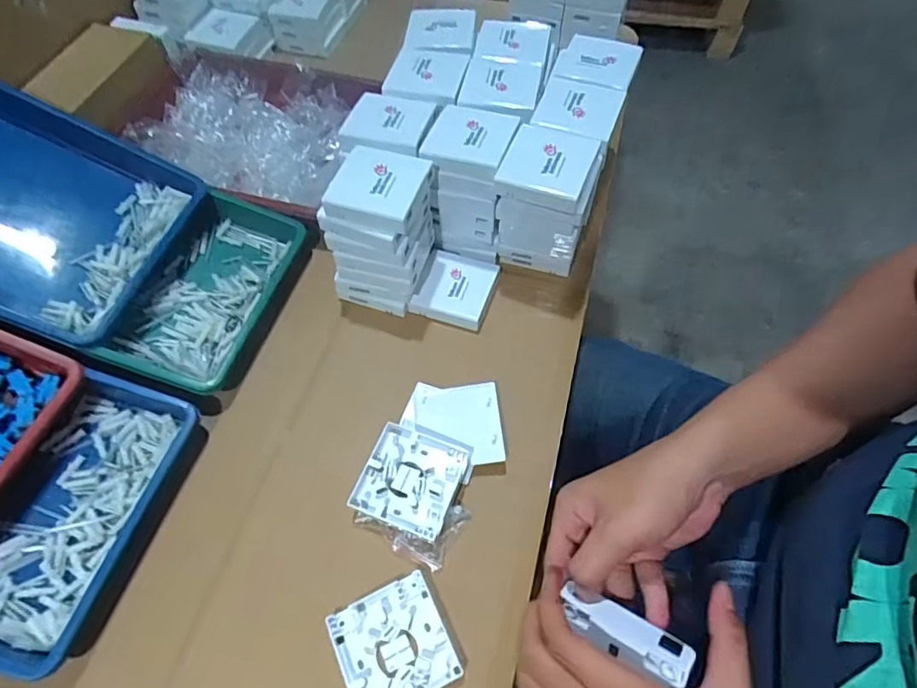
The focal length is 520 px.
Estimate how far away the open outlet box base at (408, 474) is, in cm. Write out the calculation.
Opposite edges: (439, 434), (392, 527)
Real span ≈ 9.8 cm
Span in pixels = sqrt((439 - 392)^2 + (527 - 434)^2) = 104 px
Distance from the camera = focal length * real span / span in pixels = 520 * 9.8 / 104 = 49.0 cm
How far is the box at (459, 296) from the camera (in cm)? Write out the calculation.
Opposite edges: (412, 295), (483, 318)
Real span ≈ 8.7 cm
Span in pixels = sqrt((483 - 412)^2 + (318 - 295)^2) = 75 px
Distance from the camera = focal length * real span / span in pixels = 520 * 8.7 / 75 = 60.3 cm
